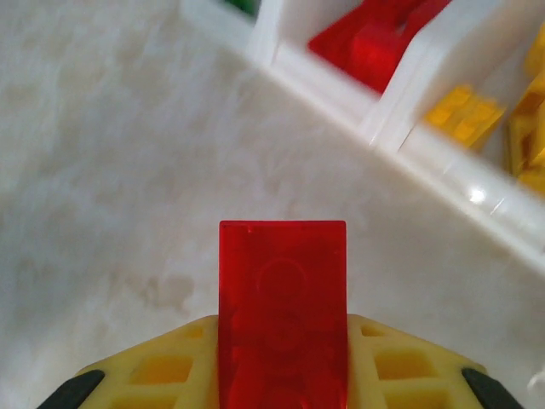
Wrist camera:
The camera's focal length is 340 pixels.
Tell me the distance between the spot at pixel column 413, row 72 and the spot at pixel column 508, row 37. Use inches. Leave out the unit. 3.4
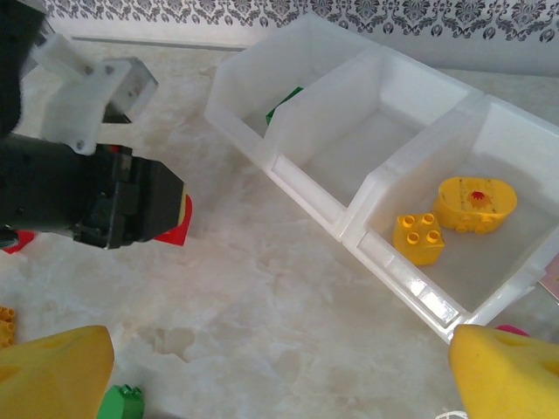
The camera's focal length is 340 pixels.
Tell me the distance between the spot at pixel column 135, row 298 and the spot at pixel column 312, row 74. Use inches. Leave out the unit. 14.2
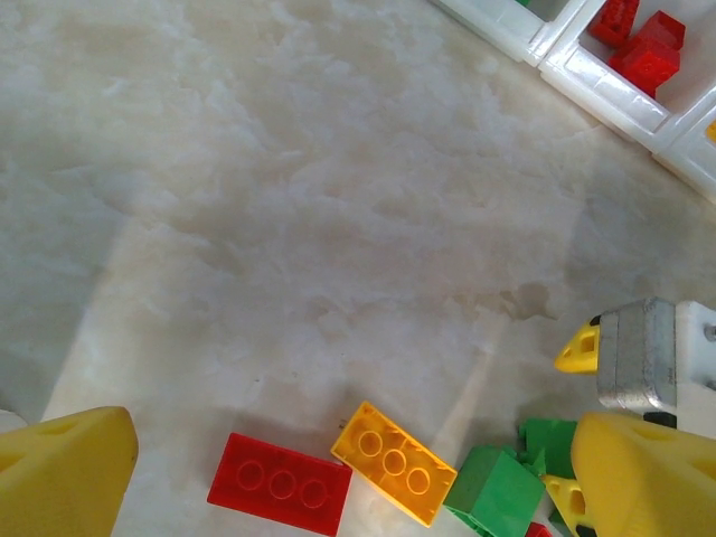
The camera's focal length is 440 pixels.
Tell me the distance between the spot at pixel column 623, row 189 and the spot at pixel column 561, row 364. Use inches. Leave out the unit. 7.4
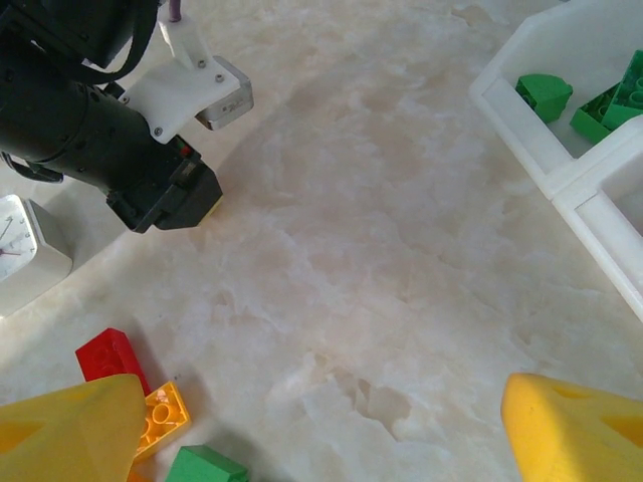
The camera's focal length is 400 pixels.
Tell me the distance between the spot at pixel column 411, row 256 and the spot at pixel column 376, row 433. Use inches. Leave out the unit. 5.2
